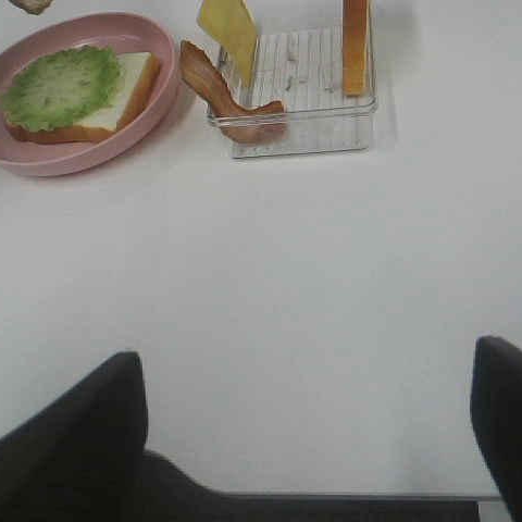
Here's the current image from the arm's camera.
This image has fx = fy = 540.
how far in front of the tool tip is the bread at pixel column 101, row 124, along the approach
38cm.

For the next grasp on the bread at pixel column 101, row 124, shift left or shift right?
Left.

